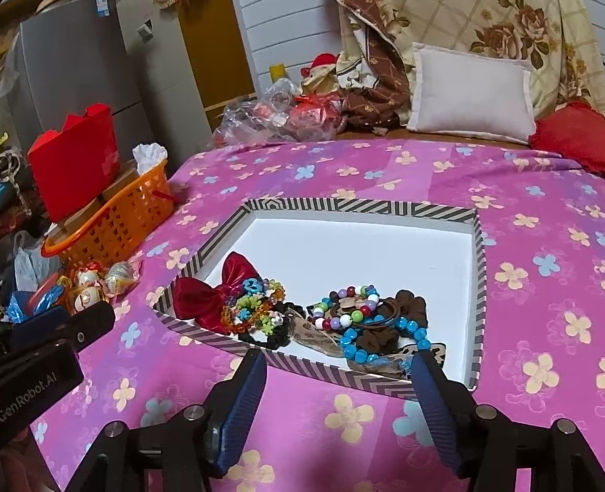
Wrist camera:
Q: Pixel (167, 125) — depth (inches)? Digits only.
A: 58.4
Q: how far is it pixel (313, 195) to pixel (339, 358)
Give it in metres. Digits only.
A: 0.313
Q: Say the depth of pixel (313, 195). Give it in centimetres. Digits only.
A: 48.7
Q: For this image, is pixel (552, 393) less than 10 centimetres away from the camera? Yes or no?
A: no
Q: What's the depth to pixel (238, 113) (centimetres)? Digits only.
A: 86.3
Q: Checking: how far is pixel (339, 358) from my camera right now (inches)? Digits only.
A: 9.1
